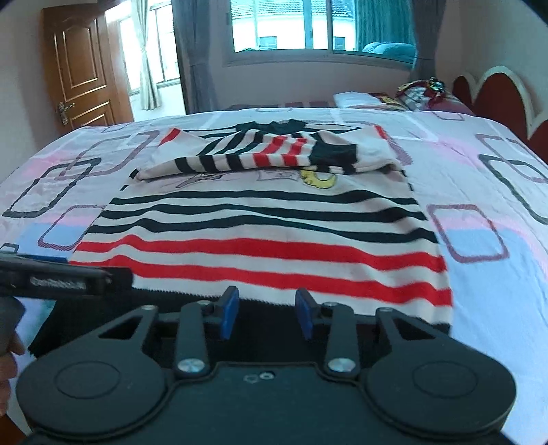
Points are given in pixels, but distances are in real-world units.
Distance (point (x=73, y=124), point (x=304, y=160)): 2.1 meters
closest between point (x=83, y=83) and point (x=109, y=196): Point (x=109, y=196)
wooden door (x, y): (x=82, y=68)
